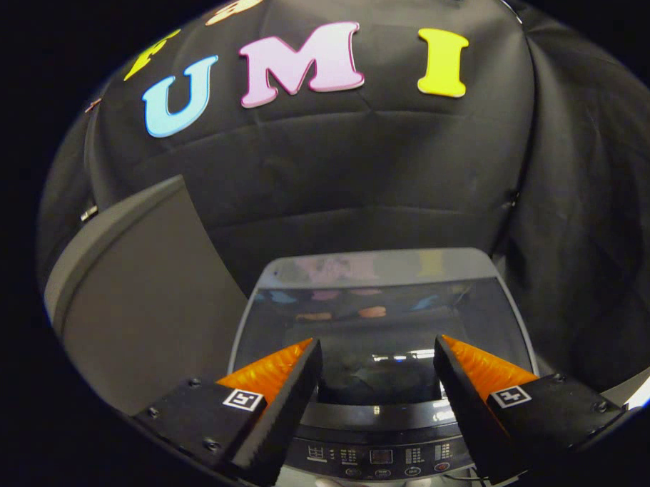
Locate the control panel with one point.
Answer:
[379, 455]

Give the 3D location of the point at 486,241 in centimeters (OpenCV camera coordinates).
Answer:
(62.3, -1.6, 75.8)

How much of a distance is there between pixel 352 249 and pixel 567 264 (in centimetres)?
75.3

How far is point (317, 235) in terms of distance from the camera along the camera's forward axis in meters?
0.808

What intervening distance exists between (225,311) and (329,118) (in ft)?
1.924

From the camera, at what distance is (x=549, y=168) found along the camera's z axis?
0.426 metres

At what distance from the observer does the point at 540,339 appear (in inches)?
20.83

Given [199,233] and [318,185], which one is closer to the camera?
[199,233]

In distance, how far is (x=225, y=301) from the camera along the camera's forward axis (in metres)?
0.319

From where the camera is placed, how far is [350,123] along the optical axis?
57.0 cm

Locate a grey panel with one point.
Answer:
(138,299)

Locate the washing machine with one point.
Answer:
[379,413]

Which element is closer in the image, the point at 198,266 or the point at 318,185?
the point at 198,266

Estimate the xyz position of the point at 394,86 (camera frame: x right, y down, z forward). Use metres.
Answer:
(0.154, -0.499, 0.483)

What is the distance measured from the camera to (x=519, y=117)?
439mm

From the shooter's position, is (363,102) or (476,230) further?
(476,230)

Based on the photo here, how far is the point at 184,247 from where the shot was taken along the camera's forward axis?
0.263 metres

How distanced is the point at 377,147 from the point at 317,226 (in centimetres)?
34.9

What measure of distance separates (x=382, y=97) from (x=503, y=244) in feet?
2.463

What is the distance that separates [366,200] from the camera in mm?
713
